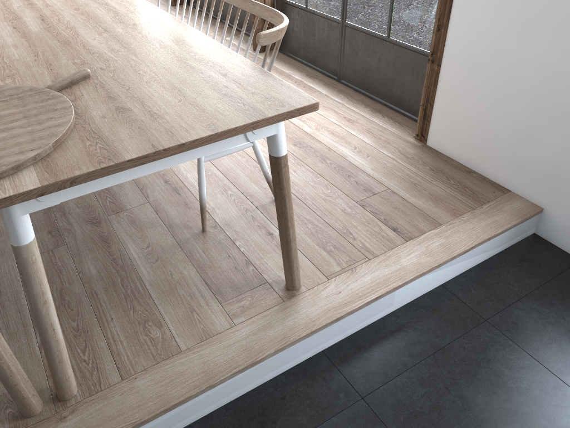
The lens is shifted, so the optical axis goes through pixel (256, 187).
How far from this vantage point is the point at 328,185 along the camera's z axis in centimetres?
237

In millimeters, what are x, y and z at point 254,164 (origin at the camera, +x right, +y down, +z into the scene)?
(-13, -122, 2554)

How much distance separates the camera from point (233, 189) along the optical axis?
7.77ft

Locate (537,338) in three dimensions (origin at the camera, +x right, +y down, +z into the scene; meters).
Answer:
(1.01, 0.54, 1.77)

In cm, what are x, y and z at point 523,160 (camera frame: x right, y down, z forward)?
(118, -12, 218)

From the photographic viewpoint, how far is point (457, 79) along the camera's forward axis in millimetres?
2344

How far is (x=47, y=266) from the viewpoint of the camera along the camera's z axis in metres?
1.97

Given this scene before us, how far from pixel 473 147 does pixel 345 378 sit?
1.34m

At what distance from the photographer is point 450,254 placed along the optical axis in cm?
195

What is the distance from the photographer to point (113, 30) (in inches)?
79.8

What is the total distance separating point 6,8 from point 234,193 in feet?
4.71

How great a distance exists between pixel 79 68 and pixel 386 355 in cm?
147

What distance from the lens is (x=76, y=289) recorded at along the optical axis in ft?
6.11

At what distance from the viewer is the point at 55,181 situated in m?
1.11

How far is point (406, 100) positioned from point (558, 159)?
1008 mm

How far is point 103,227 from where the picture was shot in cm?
217

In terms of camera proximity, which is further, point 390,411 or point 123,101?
point 390,411

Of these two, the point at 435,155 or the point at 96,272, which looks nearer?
the point at 96,272

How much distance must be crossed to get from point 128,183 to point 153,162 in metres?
1.21

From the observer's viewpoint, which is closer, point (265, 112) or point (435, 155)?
point (265, 112)

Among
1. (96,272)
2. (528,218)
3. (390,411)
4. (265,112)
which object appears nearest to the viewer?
(265,112)

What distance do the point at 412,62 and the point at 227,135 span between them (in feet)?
6.00

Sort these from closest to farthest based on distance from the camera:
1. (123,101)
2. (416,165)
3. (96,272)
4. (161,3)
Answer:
(123,101), (96,272), (416,165), (161,3)
